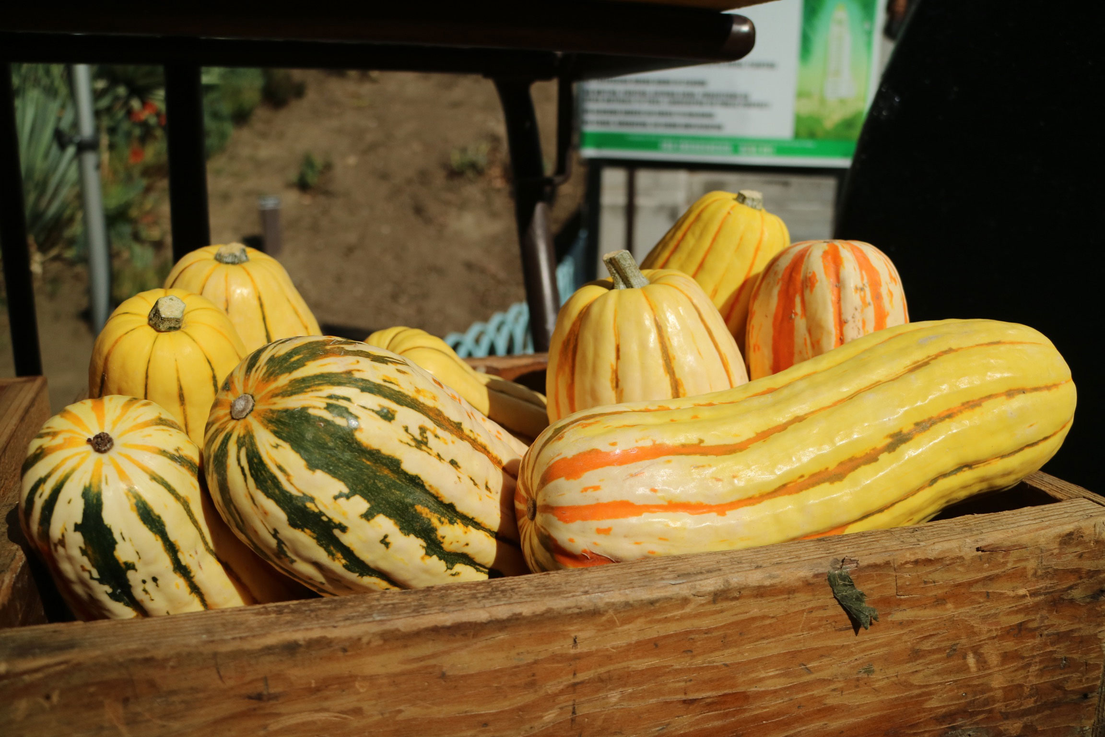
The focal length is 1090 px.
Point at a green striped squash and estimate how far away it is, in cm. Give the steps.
Location: (361, 469)
Endpoints: (213, 408), (516, 536)
Size in the image = √((516 − 213)² + (536 − 408)²) = 329 px
True size ≈ 12.5 cm
Depth = focal length × true size ÷ size in the image = 1090 × 12.5 ÷ 329 = 41.4 cm
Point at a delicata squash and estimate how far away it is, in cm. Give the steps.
Location: (802, 447)
Endpoints: (520, 514), (1072, 386)
Size in the image = √((1072 − 520)² + (514 − 386)²) = 567 px
True size ≈ 22.8 cm
Depth = focal length × true size ÷ size in the image = 1090 × 22.8 ÷ 567 = 43.8 cm
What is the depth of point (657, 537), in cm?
40.9
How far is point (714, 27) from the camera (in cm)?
60.4
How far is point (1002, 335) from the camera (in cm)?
47.3
